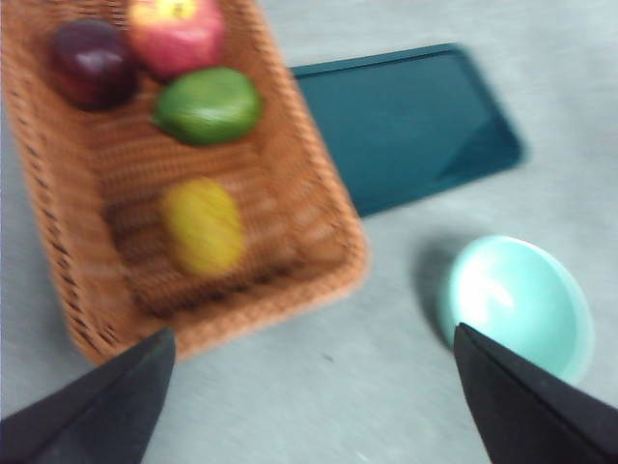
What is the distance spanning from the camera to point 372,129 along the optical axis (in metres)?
0.433

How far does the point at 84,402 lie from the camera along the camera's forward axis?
0.274 ft

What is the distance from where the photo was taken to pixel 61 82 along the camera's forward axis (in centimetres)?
31.4

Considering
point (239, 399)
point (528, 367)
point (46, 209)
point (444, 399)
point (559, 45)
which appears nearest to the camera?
point (528, 367)

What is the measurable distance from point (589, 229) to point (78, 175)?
490 millimetres

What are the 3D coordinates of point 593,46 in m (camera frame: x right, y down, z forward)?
(0.380, -0.255, 0.602)

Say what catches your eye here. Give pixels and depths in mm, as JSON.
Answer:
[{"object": "dark purple round fruit", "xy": [92, 63], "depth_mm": 306}, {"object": "small oval brownish-orange fruit", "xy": [201, 227], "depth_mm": 294}, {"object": "red apple", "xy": [176, 36], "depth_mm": 322}, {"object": "green fruit", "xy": [210, 105], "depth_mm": 327}, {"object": "brown woven wicker basket", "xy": [328, 207], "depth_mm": 327}]

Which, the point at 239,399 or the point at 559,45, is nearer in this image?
the point at 239,399

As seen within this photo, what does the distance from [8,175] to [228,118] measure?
0.167m

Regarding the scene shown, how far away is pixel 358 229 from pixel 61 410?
0.835 feet

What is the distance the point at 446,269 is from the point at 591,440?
344 mm

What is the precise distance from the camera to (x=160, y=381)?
0.113 metres

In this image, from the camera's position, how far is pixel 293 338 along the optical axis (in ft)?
1.126

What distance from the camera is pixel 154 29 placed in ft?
1.049

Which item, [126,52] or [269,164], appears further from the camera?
[269,164]

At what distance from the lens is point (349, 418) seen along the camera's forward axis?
0.334m

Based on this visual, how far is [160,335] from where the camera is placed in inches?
4.52

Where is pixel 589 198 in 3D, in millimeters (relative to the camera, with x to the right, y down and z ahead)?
(304, -38, 491)
